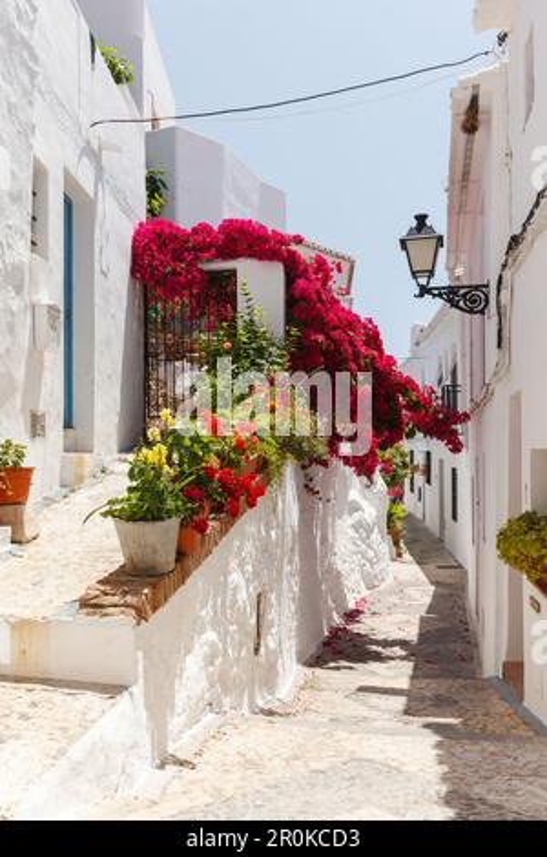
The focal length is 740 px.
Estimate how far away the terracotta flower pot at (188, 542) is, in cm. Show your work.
Edges: (188, 524), (188, 556)
True span ≈ 19.3 cm
Apparent span = 556 - 524 = 32 px
Distance from the camera = focal length * true span / apparent span = 740 * 19.3 / 32 = 446.3 cm
